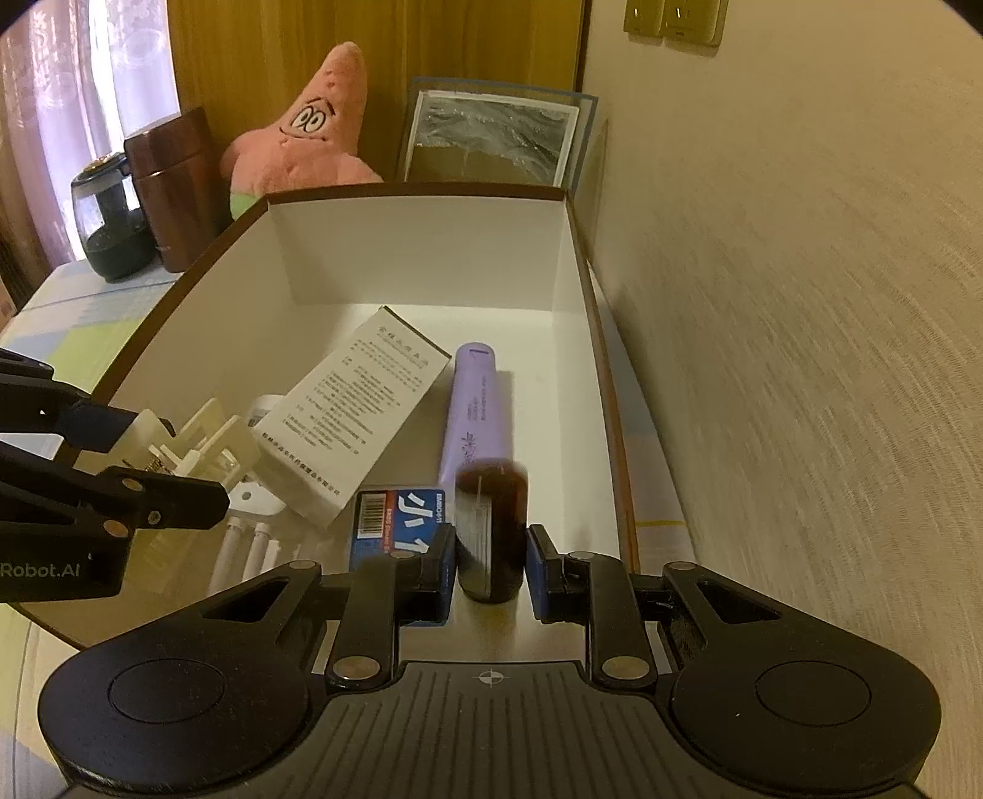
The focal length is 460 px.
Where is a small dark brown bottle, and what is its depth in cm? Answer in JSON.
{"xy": [493, 489], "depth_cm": 13.5}
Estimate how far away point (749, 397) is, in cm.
20.9
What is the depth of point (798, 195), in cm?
15.1
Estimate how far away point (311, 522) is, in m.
0.242
